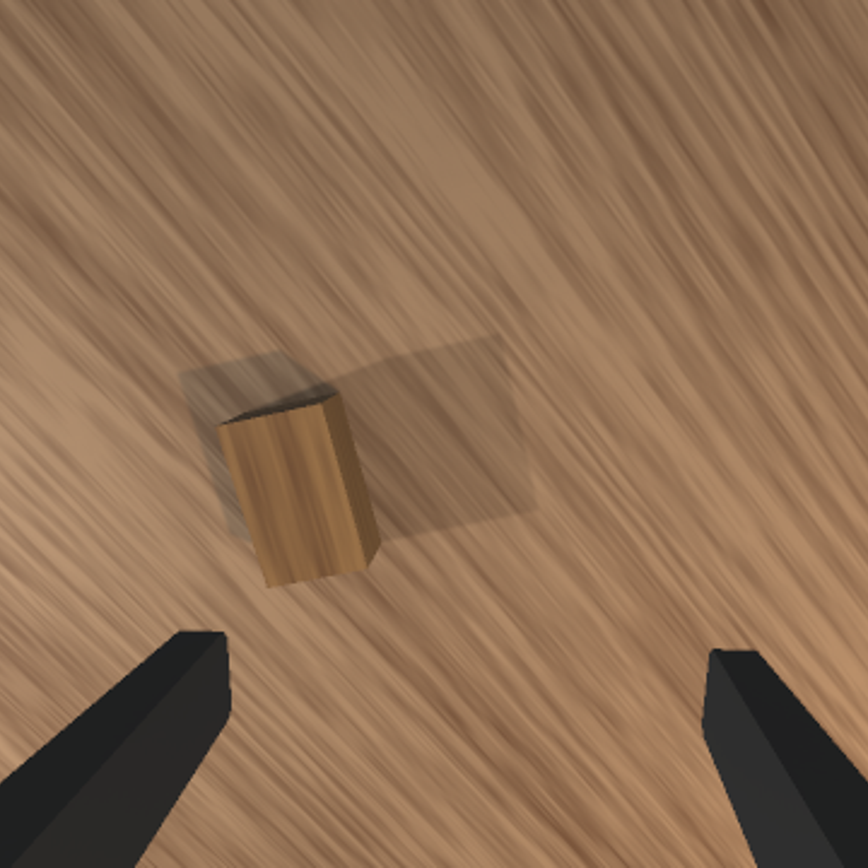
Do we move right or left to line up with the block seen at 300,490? Left
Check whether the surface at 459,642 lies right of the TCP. No
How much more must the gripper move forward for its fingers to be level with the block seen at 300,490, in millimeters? Approx. 191 mm
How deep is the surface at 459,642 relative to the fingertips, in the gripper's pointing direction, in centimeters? Approx. 22.3 cm
